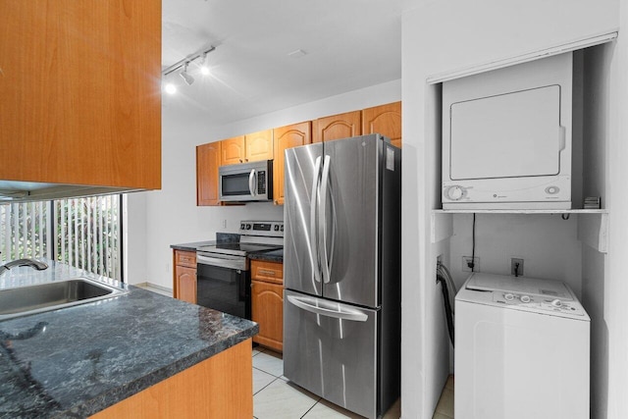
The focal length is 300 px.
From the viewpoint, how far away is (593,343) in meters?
1.61

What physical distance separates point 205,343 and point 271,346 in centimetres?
200

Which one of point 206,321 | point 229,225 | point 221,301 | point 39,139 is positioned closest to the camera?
point 39,139

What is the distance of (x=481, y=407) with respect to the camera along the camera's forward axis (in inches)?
63.1

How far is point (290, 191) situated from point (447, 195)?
1067 mm

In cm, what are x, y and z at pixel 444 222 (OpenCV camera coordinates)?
(88, 9, 204)

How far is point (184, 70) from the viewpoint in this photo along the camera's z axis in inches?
94.2

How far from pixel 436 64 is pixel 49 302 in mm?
2450

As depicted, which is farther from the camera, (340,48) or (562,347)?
(340,48)

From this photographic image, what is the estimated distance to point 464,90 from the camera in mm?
1724

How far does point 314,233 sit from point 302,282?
39 centimetres

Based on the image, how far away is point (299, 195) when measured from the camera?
218 cm

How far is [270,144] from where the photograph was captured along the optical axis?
3.11 metres

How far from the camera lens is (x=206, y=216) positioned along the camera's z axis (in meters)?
4.36

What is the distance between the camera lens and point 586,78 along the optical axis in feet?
6.07

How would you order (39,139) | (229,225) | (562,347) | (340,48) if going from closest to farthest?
(39,139)
(562,347)
(340,48)
(229,225)

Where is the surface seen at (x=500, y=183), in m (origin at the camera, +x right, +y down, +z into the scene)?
(1.00, -0.14, 1.61)

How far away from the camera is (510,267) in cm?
214

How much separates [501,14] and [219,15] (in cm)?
156

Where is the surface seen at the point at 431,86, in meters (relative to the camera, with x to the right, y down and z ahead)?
(0.70, -0.74, 1.82)

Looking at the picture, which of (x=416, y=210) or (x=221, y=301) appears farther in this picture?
(x=221, y=301)

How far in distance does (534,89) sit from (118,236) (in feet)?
17.7

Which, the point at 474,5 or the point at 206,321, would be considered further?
the point at 474,5
